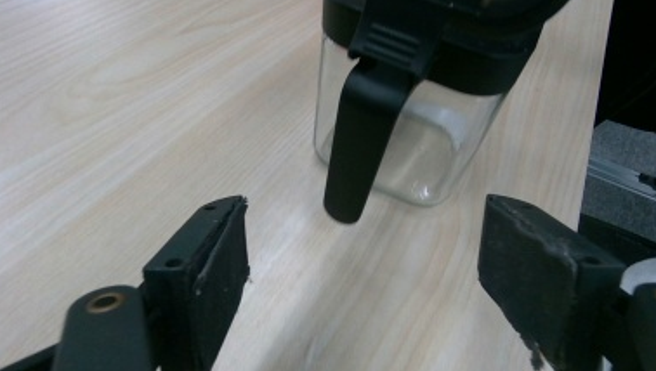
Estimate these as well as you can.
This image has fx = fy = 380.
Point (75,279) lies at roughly 14.2 cm from the camera.
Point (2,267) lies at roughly 14.3 cm from the camera.
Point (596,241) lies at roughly 35.2 cm from the camera.
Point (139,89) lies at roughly 21.4 cm from the camera.
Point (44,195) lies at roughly 16.5 cm from the camera.
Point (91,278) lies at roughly 14.3 cm from the camera.
